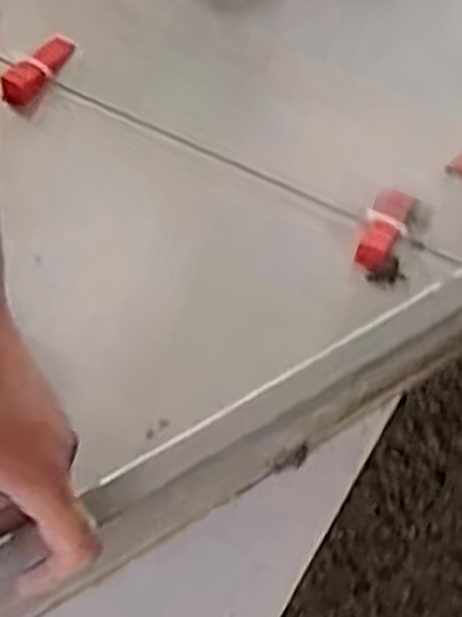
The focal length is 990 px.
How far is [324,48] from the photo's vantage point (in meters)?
0.75

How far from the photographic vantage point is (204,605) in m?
0.55

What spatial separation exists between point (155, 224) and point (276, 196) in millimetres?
85

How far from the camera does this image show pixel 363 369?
0.56m

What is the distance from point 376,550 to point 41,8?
0.48m

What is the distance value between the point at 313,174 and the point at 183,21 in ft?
0.56

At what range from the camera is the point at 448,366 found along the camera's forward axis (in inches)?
23.96

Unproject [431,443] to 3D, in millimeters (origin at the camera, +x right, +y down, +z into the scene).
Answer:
(121, 81, 590)

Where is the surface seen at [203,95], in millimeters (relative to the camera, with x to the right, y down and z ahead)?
(-18, -149, 743)

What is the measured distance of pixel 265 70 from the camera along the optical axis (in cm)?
74.4

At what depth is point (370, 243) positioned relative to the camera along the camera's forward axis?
0.68 meters

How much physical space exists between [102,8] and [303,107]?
0.18 m

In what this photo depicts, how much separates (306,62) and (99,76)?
0.15m

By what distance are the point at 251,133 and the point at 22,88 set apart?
6.43 inches

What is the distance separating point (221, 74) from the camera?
0.75 meters

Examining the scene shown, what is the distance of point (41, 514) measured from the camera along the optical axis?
0.44 meters

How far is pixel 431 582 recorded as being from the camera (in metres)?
0.55

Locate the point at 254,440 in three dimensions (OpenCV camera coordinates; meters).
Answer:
(0.013, 0.073, 0.548)
